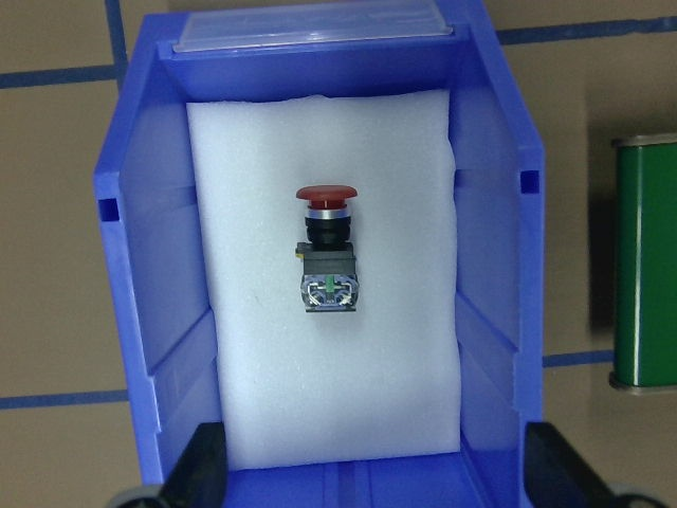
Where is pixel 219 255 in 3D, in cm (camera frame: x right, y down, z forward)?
(-8.2, 0.0, 33.2)

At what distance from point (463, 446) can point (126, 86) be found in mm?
312

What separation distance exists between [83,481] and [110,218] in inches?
11.22

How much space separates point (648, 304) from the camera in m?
0.304

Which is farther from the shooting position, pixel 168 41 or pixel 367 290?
pixel 367 290

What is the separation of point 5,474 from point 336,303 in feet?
1.040

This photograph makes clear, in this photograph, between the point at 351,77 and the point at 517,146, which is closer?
the point at 517,146

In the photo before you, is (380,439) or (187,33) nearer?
(187,33)

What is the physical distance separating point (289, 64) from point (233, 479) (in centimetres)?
28.3

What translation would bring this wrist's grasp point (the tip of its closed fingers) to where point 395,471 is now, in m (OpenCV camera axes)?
(0.026, 0.095, 0.187)

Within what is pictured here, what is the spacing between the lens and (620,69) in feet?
1.128

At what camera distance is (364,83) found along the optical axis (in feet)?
1.009

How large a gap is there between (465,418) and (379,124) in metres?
0.207

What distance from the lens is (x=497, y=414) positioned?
0.874ft

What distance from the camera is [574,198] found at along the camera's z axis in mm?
359

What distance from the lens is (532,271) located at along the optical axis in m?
0.224

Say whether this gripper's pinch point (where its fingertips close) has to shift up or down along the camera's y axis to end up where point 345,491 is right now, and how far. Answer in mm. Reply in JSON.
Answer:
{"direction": "down", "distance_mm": 102}

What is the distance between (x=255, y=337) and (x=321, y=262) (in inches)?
3.19

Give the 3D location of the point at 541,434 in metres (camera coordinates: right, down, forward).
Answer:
(0.055, 0.049, 0.135)

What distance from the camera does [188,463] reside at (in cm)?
12.1

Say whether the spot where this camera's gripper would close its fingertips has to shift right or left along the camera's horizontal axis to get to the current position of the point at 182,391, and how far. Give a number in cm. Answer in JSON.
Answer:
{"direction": "left", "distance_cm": 10.1}

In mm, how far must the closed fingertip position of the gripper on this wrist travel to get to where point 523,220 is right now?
118

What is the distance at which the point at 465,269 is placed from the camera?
0.312 metres

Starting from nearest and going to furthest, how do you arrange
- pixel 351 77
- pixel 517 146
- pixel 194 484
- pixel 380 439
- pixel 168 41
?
1. pixel 194 484
2. pixel 517 146
3. pixel 168 41
4. pixel 351 77
5. pixel 380 439

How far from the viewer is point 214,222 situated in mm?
328

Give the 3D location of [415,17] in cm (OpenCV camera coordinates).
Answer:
(4.2, -13.6, 28.0)

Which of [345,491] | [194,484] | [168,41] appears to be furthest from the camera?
[345,491]
